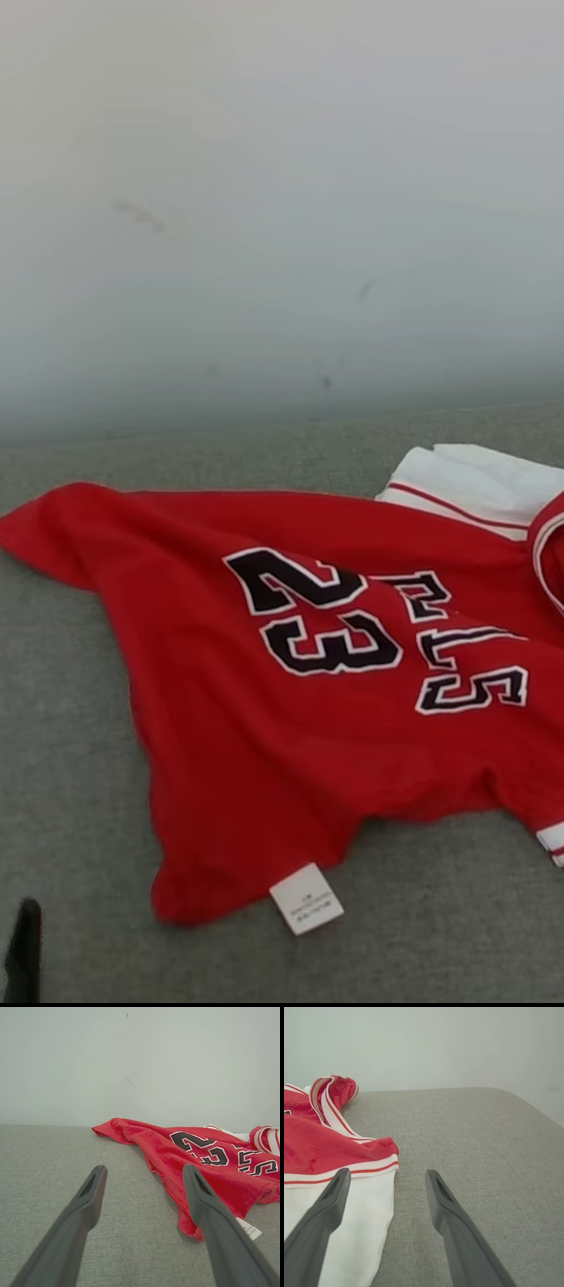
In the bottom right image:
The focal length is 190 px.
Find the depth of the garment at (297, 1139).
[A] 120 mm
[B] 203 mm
B
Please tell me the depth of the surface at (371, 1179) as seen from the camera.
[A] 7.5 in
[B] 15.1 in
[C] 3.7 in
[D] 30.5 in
A
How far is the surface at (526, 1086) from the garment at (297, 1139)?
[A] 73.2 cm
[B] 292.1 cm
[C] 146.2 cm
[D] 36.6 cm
A
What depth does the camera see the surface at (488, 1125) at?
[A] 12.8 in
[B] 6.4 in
A
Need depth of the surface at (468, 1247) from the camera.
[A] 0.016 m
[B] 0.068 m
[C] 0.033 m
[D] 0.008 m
B
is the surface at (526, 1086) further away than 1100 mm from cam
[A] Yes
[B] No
B
